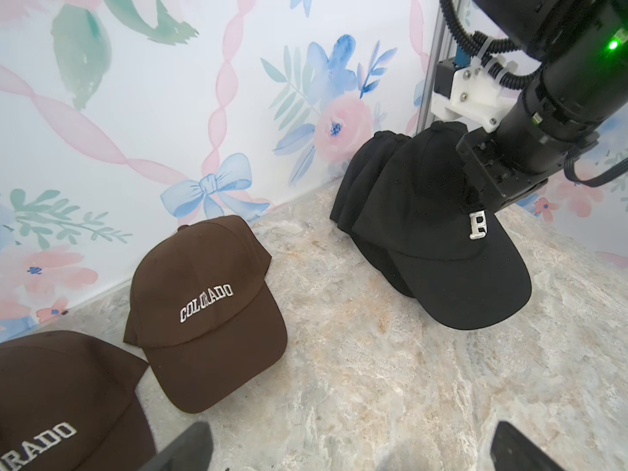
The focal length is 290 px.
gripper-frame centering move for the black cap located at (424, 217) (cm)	9.2 to the right, 3.0 down
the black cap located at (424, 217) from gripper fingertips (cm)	31.5
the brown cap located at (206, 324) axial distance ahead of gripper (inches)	8.7
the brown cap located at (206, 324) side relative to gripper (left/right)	left
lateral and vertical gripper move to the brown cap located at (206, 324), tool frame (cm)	17.5 to the left, 12.9 down
